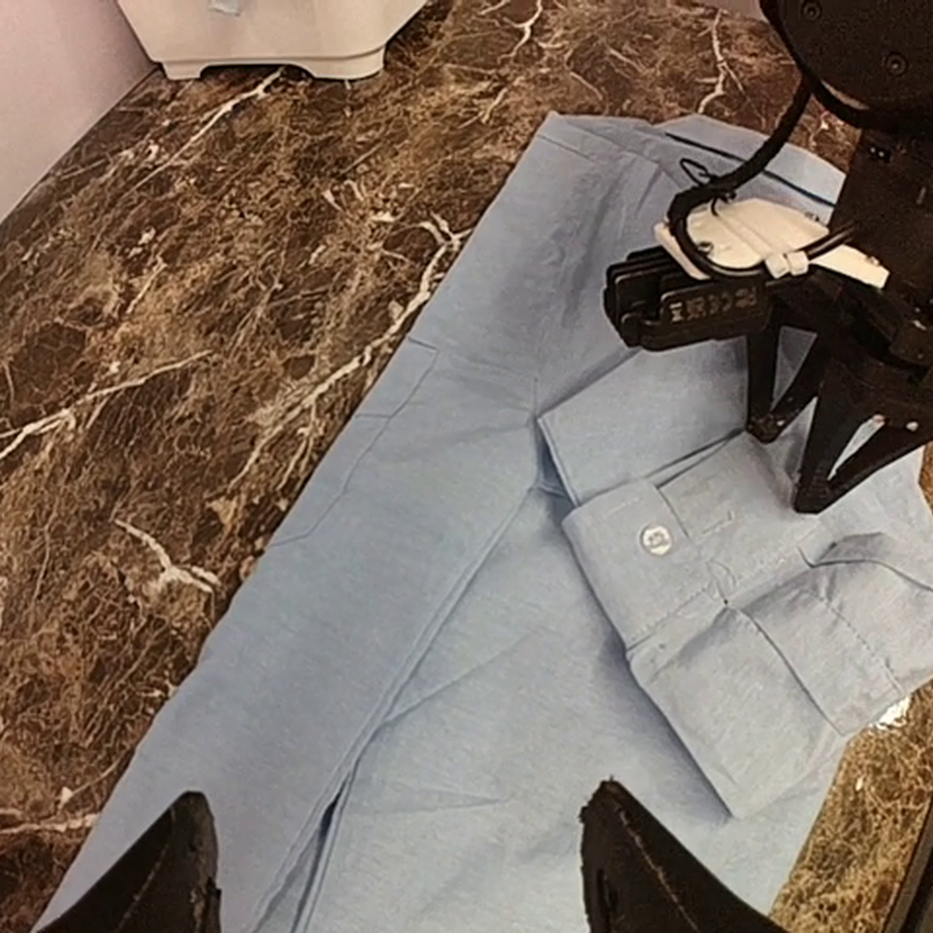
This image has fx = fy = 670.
Operator: Hey, can you tell whether the cloth at (x=543, y=582) is left or right of the gripper in this picture?
Robot: right
Operator: Using the pocket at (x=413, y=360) as the anchor, say whether the button is right or left of it in the image.
Robot: right
Operator: From the cloth at (x=543, y=582), which vertical direction in the image leads to the pocket? Say up or down.
Robot: up
